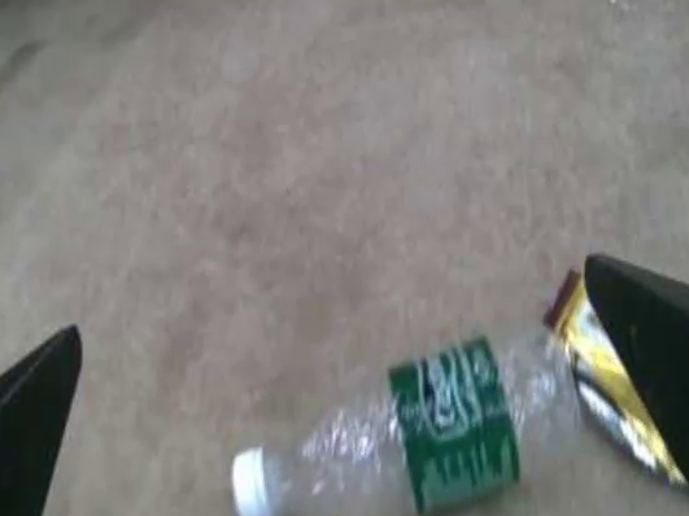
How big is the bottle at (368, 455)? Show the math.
Real span ≈ 17.6 cm
Edges: (235, 501), (574, 385)
Span in pixels = √((574 − 235)² + (501 − 385)²) = 358 px
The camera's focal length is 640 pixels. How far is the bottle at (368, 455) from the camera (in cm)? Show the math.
Distance from the camera = focal length × real span ÷ span in pixels = 640 × 17.6 ÷ 358 = 31.5 cm
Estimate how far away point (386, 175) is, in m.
0.52
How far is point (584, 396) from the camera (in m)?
0.35
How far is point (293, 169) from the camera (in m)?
0.55
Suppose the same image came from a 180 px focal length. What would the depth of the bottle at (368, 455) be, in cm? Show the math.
Distance from the camera = focal length × real span ÷ span in pixels = 180 × 17.6 ÷ 358 = 8.8 cm
